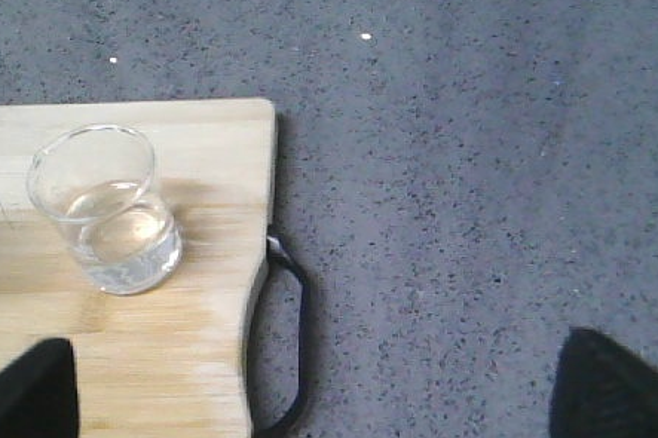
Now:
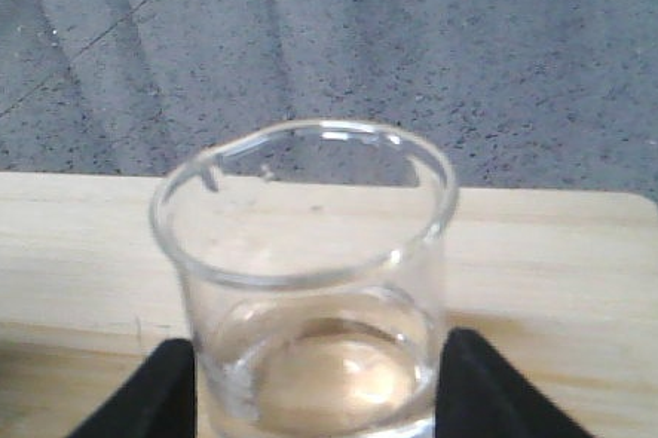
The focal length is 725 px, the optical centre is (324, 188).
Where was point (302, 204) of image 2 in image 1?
[72, 156]
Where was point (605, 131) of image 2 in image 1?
[271, 41]
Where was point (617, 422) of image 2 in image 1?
[230, 221]
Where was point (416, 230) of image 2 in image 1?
[125, 161]
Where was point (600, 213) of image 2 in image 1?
[244, 112]
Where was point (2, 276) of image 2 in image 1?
out of view
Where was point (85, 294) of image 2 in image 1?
out of view
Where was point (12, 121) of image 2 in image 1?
out of view
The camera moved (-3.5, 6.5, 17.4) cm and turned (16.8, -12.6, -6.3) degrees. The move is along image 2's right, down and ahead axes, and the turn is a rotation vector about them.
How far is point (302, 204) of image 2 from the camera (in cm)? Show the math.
Match in image 1: (72, 156)
Lens distortion: small
Corrected for the turn = (72, 156) rotated by (-16.8, 12.6, 6.3) degrees = (230, 350)
Shift in y = 350 - 204 = 146 px
Pixels from centre = 350 - 188 = 162 px
Depth = (focal length * move down - pixels from centre * move ahead) / shift = (725 * 6.5 - 162 * 17.4) / 146 = (4712.5 - 2818.8) / 146 = 1893.7 / 146 = 13.0 cm
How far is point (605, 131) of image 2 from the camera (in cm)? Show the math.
Match in image 1: (271, 41)
Lens distortion: small
Corrected for the turn = (271, 41) rotated by (-16.8, 12.6, 6.3) degrees = (436, 260)
Shift in x = 436 - 605 = -169 px
Pixels from centre = 436 - 324 = 112 px
Depth = (focal length * move right - pixels from centre * move ahead) / shift = (725 * (-3.5) - 112 * 17.4) / (-169) = (-2537.5 - 1948.8) / (-169) = -4486.3 / (-169) = 26.5 cm
